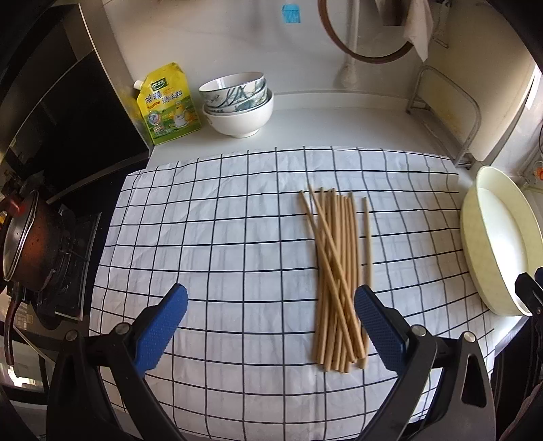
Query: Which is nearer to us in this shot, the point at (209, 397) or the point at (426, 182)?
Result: the point at (209, 397)
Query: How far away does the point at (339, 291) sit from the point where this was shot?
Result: around 0.228 m
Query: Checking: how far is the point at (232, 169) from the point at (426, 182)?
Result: around 0.350 m
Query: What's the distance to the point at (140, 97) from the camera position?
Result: around 0.321 m
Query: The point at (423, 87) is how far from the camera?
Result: around 0.316 m
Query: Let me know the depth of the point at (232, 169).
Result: around 0.332 m
